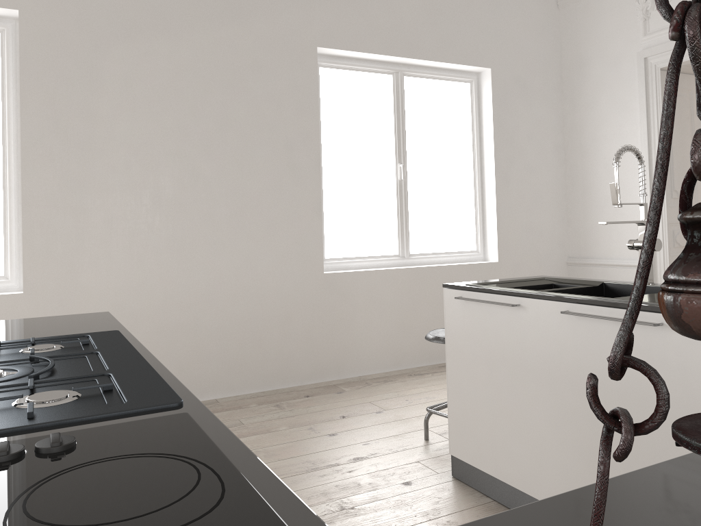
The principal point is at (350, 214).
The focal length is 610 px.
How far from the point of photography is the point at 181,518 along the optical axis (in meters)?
0.54

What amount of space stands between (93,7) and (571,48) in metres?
4.26

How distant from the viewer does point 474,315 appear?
2.62 metres

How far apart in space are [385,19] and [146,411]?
15.1ft

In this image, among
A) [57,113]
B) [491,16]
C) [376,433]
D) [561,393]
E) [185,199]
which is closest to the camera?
[561,393]

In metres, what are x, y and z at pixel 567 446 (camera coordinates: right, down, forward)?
(0.78, 0.83, 2.17)

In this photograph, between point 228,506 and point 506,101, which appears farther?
point 506,101

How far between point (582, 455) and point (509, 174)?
375 centimetres

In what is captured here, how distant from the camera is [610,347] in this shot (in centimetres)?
200

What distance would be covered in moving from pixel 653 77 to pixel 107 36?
14.0 ft

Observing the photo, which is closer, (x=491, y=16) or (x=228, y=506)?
(x=228, y=506)

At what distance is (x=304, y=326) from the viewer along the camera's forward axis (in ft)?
15.1

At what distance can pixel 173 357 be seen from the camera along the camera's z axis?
4.14 m

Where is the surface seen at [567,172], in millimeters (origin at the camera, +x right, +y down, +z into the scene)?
(2121, -406, 5906)

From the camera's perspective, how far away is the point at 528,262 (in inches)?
223

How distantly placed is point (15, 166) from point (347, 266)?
2.51m

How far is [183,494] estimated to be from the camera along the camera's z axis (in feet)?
1.95

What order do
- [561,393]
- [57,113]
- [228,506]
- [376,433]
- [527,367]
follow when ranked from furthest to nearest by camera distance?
1. [57,113]
2. [376,433]
3. [527,367]
4. [561,393]
5. [228,506]

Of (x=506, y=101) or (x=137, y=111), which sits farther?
(x=506, y=101)

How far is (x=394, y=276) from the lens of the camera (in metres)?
4.98

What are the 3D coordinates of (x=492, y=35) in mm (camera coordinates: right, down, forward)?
(1306, -1648, 5565)

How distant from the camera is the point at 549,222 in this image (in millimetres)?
5803

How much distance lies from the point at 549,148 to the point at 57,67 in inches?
169
